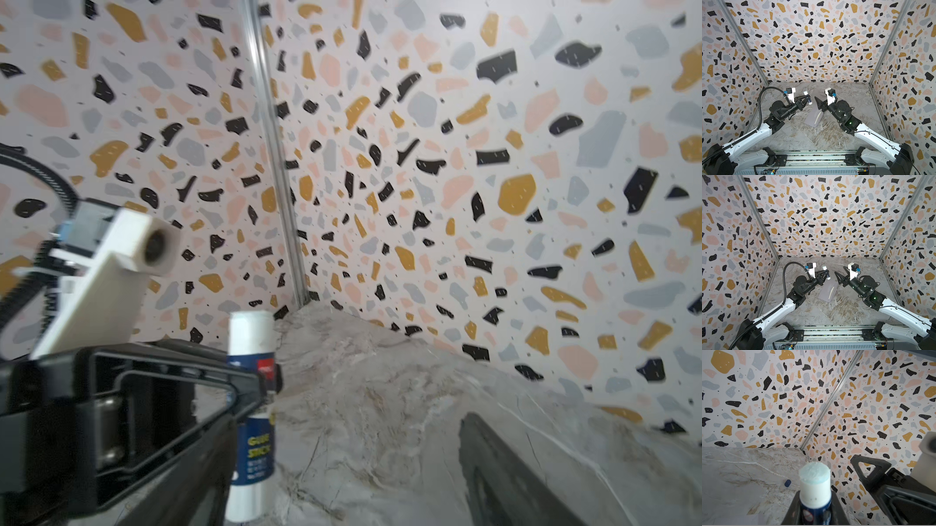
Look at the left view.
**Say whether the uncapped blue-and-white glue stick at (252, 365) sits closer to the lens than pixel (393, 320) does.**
Yes.

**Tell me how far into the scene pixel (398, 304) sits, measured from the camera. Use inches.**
It's roughly 29.0 inches from the lens.

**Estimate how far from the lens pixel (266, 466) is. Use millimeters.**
Around 147 millimeters.

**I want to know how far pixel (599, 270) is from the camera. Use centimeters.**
Roughly 46.1 centimeters from the viewpoint.

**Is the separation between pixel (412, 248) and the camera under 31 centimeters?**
No.

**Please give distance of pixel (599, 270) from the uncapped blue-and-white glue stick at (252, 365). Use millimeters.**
Looks like 537 millimeters.

